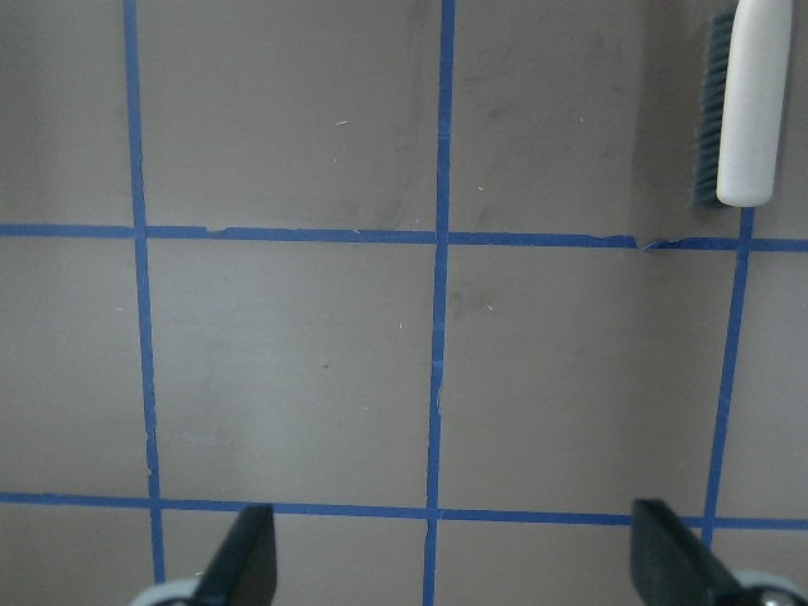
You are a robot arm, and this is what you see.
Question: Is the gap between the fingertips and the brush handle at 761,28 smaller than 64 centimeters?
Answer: yes

